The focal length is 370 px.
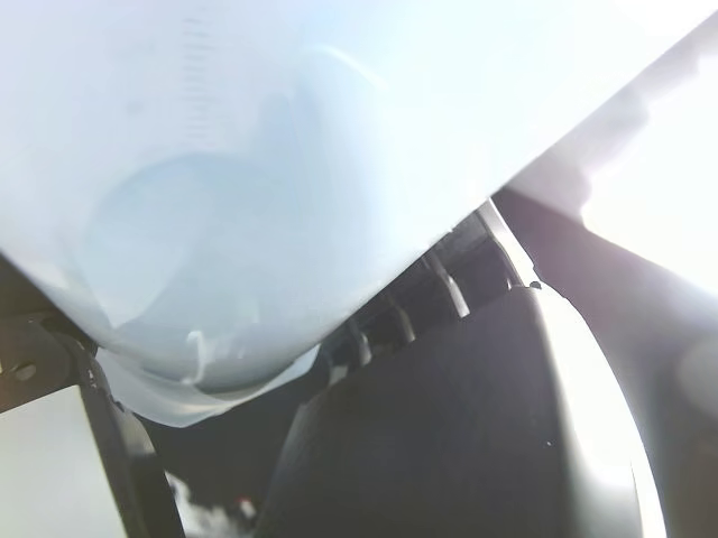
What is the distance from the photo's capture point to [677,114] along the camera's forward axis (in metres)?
0.310

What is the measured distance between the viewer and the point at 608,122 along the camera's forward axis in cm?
34.2

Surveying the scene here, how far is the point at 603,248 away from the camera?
444mm

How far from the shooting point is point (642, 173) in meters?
0.365

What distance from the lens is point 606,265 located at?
44.4 centimetres

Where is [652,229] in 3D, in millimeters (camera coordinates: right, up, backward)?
(294, 63, -403)

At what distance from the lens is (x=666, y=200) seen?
14.67 inches

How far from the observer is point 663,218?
1.269 ft

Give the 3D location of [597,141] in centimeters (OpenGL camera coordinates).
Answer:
(21.0, 14.3, -36.2)

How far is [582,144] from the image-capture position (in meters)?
0.371

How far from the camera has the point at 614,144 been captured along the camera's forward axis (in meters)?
0.356
